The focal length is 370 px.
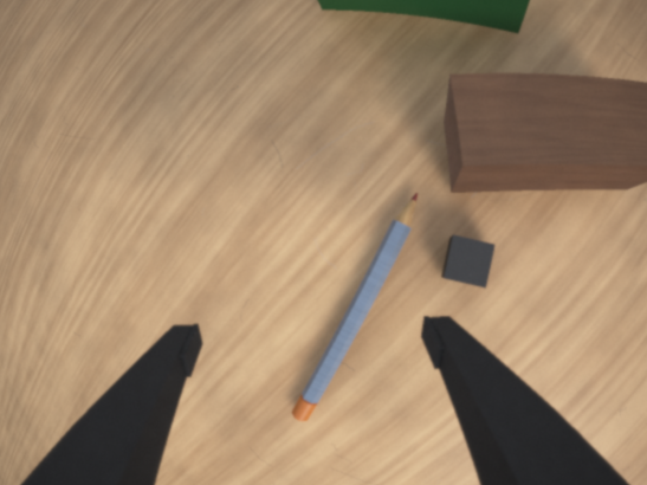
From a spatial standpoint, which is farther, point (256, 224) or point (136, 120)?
point (136, 120)

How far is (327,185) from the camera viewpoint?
192mm

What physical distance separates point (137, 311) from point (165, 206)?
0.238 ft

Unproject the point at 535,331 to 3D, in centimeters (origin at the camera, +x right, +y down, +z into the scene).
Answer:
(10.7, 4.4, 16.1)

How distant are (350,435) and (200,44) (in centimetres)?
26.6

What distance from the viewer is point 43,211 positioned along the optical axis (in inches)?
10.13

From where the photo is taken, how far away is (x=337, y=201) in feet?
0.625

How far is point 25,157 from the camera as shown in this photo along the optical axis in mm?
273

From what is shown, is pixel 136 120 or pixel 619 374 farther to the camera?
pixel 136 120

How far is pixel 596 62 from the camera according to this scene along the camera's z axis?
0.155 metres

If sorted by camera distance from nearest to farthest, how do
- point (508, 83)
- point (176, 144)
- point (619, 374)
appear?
1. point (508, 83)
2. point (619, 374)
3. point (176, 144)

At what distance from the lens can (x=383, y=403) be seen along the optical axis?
178 millimetres

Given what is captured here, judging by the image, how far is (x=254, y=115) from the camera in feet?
0.676

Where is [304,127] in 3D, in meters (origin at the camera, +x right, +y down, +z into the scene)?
(-0.010, -0.064, 0.198)

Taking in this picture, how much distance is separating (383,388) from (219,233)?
125 millimetres

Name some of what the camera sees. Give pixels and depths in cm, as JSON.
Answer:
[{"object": "pencil", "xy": [356, 311], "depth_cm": 17.5}, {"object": "block", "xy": [467, 260], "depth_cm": 15.4}]

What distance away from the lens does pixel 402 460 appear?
0.173 meters

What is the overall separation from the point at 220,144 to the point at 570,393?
243 millimetres
